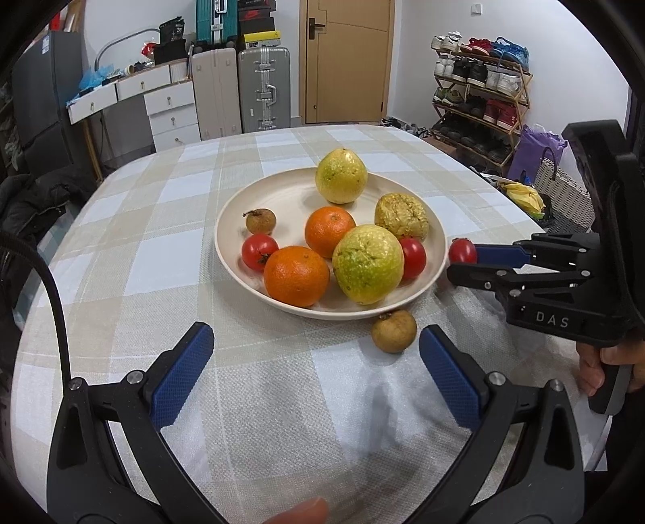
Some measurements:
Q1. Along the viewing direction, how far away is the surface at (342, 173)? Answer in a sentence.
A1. As far as I can tell, the surface at (342, 173) is 0.286 m from the camera.

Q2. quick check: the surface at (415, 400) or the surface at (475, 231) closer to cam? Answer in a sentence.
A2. Out of the surface at (415, 400) and the surface at (475, 231), closest to the camera is the surface at (415, 400).

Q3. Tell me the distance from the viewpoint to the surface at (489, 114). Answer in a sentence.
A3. The camera sees the surface at (489, 114) at a depth of 1.314 m.

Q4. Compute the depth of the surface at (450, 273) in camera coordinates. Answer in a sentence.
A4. Seen from the camera, the surface at (450, 273) lies at a depth of 0.195 m.

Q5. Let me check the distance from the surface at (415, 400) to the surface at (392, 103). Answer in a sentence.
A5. As the crow flies, the surface at (415, 400) to the surface at (392, 103) is 3.445 m.

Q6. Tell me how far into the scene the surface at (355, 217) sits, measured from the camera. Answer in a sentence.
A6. Relative to the camera, the surface at (355, 217) sits at a depth of 0.299 m.

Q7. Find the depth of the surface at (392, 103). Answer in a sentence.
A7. The camera's distance to the surface at (392, 103) comes out to 2.729 m.

